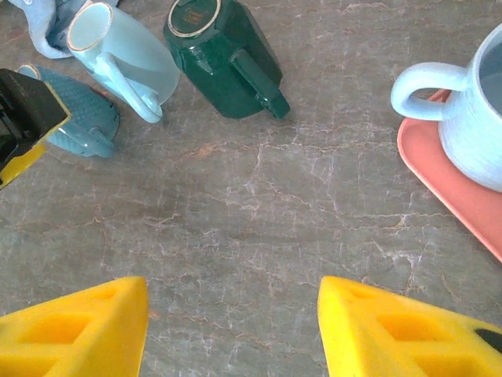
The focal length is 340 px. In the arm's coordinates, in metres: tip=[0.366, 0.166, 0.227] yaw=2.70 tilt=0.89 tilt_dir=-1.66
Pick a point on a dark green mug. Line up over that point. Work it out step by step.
Dark green mug: at (215, 39)
Going straight down, the gripper lands at: (333, 292)
Error right in the image: about -0.056 m
Error up in the image: about 0.181 m
Image right, in the arm's axes = (cos(yaw), sin(yaw)) = (cos(2.70), sin(2.70)) = (-0.904, 0.427)
Image up, in the arm's axes = (-sin(yaw), cos(yaw)) = (-0.427, -0.904)
Move = error right * image right + error up * image up = -0.056 * (-0.904, 0.427) + 0.181 * (-0.427, -0.904) = (-0.027, -0.188) m
New position = tip + move = (0.366, 0.166) + (-0.027, -0.188) = (0.339, -0.022) m
Distance to move = sqrt((-0.027)^2 + (-0.188)^2) = 0.190 m
Lined up before moving (within 0.02 m)? 0.190 >= 0.02, so no
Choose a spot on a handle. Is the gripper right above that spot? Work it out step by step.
Handle: at (270, 96)
Going straight down, the gripper lands at: (333, 292)
Error right in the image: about -0.029 m
Error up in the image: about 0.153 m
Image right, in the arm's axes = (cos(yaw), sin(yaw)) = (cos(2.70), sin(2.70)) = (-0.904, 0.427)
Image up, in the arm's axes = (-sin(yaw), cos(yaw)) = (-0.427, -0.904)
Move = error right * image right + error up * image up = -0.029 * (-0.904, 0.427) + 0.153 * (-0.427, -0.904) = (-0.039, -0.151) m
New position = tip + move = (0.366, 0.166) + (-0.039, -0.151) = (0.327, 0.015) m
Distance to move = sqrt((-0.039)^2 + (-0.151)^2) = 0.156 m
Lined up (within 0.02 m)? 0.156 >= 0.02, so no
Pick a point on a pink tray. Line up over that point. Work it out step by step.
Pink tray: at (480, 208)
Going straight down, the gripper lands at: (333, 292)
Error right in the image: about 0.112 m
Error up in the image: about 0.057 m
Image right, in the arm's axes = (cos(yaw), sin(yaw)) = (cos(2.70), sin(2.70)) = (-0.904, 0.427)
Image up, in the arm's axes = (-sin(yaw), cos(yaw)) = (-0.427, -0.904)
Move = error right * image right + error up * image up = 0.112 * (-0.904, 0.427) + 0.057 * (-0.427, -0.904) = (-0.126, -0.004) m
New position = tip + move = (0.366, 0.166) + (-0.126, -0.004) = (0.240, 0.162) m
Distance to move = sqrt((-0.126)^2 + (-0.004)^2) = 0.126 m
Lined up before moving (within 0.02 m)? 0.126 >= 0.02, so no
